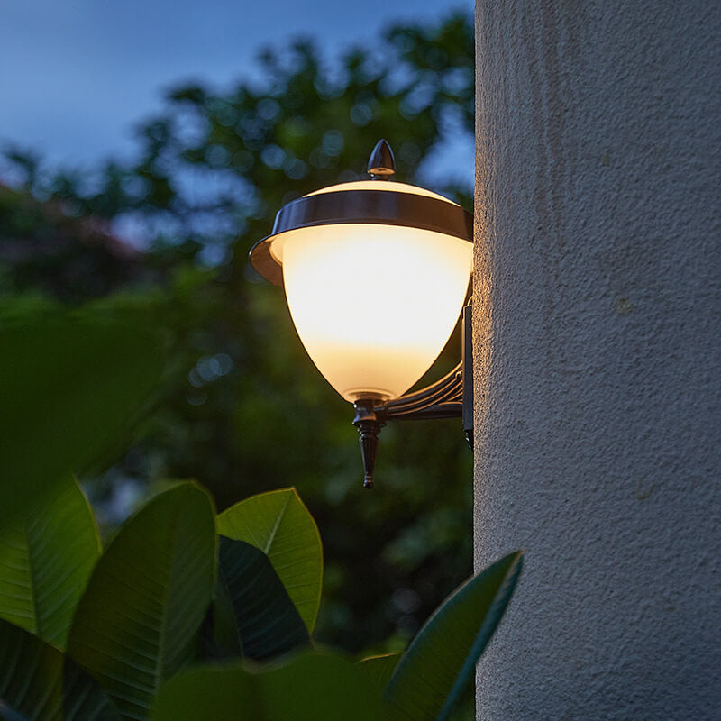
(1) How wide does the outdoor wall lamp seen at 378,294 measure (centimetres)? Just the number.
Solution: 26
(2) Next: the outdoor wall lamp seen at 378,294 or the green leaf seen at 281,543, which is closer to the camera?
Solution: green leaf
